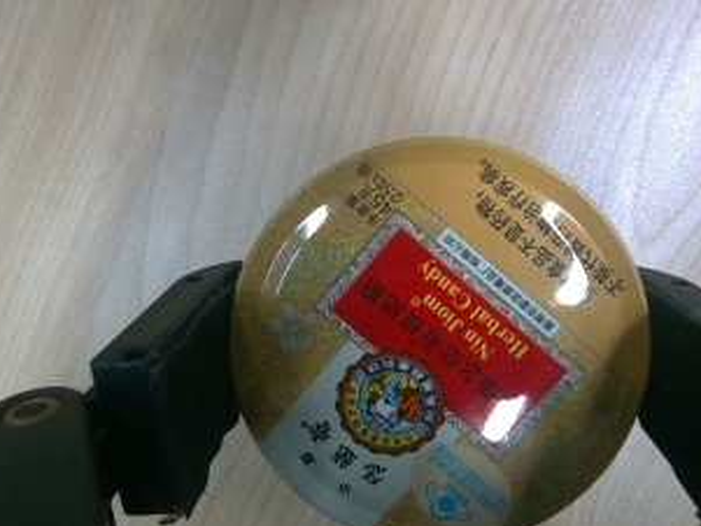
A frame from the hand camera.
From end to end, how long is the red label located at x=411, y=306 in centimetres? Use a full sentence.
From one end to the other, the red label located at x=411, y=306 is roughly 3.5 cm.
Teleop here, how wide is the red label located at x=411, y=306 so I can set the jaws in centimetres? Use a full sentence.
A gripper closing on the red label located at x=411, y=306 needs an opening of about 1.4 cm.
